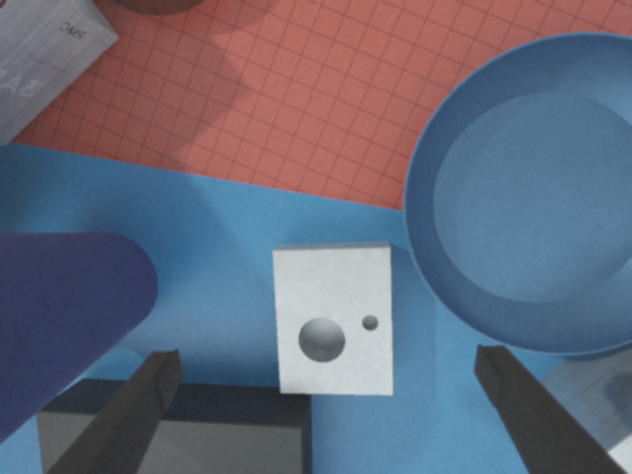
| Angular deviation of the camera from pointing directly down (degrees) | 10 |
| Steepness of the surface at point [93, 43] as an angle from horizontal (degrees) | 90 |
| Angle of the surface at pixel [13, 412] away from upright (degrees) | 6 |
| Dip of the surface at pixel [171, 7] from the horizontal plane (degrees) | 90 |
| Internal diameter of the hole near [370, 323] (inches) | 0.3 |
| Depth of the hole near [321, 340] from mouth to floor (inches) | 0.6 |
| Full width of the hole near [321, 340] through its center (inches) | 0.9 |
